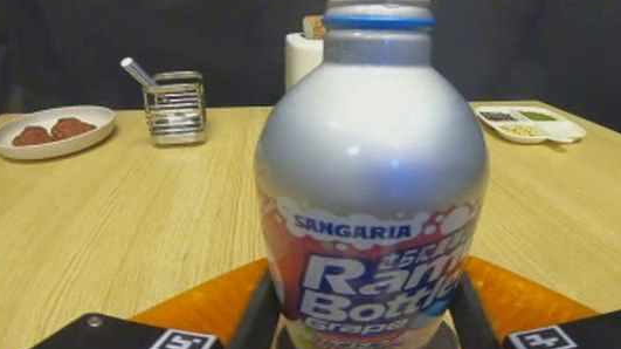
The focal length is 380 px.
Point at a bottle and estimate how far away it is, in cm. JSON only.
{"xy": [371, 155], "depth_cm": 8.2}
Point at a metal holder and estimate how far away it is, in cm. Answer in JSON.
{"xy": [173, 102], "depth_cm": 40.6}
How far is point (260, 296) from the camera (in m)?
0.107
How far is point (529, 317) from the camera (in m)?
0.084
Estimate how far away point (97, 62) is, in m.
0.586
